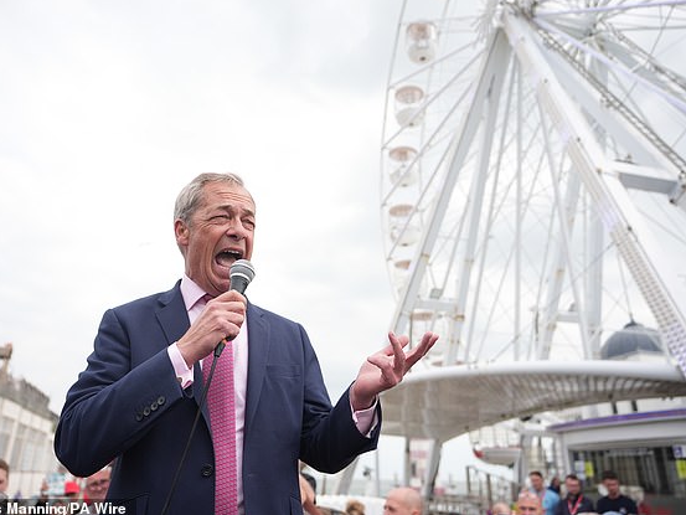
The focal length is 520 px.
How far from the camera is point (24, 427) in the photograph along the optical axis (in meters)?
20.6

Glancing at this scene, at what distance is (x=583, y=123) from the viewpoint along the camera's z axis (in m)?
10.0

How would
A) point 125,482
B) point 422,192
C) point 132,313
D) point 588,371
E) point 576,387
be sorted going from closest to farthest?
point 125,482 → point 132,313 → point 588,371 → point 576,387 → point 422,192

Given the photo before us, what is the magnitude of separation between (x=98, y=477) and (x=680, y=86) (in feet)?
42.0

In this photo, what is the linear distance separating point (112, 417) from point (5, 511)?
2.91 ft

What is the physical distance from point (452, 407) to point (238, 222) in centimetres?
1625

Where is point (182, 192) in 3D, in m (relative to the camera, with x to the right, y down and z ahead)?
(-0.53, -0.21, 1.70)

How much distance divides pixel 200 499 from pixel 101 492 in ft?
10.3

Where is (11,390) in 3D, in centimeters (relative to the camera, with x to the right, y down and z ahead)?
(-1191, 477, 1816)

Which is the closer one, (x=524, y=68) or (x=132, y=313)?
(x=132, y=313)

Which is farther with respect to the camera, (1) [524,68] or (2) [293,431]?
(1) [524,68]

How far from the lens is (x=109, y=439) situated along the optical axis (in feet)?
3.75

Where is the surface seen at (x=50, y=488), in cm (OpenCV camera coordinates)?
(-324, 256, 561)

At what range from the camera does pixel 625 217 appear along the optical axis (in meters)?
8.12

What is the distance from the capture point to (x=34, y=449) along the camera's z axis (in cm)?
2294

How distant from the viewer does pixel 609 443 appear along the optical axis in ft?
46.6

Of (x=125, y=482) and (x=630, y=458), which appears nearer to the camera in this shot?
(x=125, y=482)

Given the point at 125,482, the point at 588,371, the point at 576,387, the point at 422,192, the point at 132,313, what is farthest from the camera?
the point at 422,192

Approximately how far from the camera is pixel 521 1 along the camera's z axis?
12.9 m

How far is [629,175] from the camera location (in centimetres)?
888

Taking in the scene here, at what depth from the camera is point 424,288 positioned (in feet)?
54.9

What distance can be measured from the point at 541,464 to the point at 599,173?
898 inches

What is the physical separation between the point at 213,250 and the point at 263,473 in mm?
661
